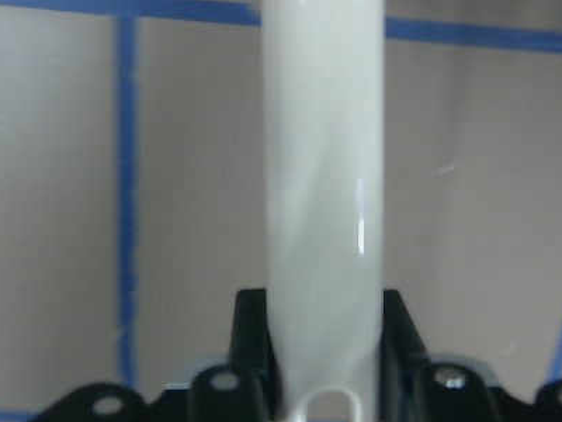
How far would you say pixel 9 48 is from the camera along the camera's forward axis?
28.4 cm

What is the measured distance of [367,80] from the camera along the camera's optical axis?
4.95 inches

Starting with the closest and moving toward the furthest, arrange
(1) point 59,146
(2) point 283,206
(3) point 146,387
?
1. (2) point 283,206
2. (1) point 59,146
3. (3) point 146,387

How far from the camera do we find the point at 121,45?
286mm

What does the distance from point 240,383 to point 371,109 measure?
5.7cm

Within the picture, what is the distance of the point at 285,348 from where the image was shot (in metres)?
0.136

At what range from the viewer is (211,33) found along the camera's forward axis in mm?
286

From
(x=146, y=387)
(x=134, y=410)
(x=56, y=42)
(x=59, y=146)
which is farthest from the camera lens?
(x=146, y=387)

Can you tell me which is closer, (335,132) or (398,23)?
(335,132)

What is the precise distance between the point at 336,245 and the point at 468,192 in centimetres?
21.5

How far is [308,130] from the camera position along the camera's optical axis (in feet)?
0.412

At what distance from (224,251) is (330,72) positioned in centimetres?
22.0

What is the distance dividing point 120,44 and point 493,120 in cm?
17.7

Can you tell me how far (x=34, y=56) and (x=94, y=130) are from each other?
0.042 metres

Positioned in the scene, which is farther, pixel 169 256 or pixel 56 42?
pixel 169 256

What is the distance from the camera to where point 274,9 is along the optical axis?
0.405 feet

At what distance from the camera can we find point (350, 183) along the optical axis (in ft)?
0.421

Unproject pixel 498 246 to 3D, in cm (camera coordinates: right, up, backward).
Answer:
(11.2, -1.8, -34.4)

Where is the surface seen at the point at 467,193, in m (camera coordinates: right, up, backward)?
(0.093, 0.009, -0.329)

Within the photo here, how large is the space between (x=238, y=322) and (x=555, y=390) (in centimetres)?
6.1

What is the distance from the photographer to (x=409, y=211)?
1.087 ft

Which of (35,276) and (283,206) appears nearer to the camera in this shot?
(283,206)

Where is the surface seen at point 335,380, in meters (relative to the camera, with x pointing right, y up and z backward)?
(0.011, -0.034, -0.136)
